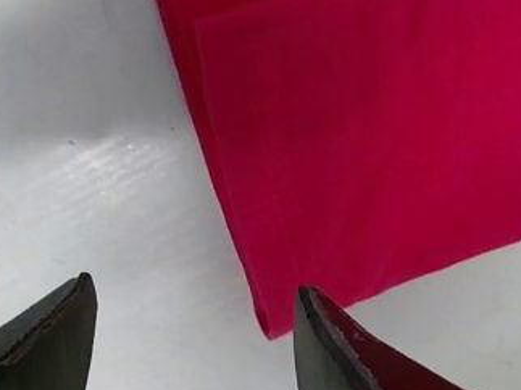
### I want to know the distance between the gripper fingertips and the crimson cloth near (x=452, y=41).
10.9 centimeters

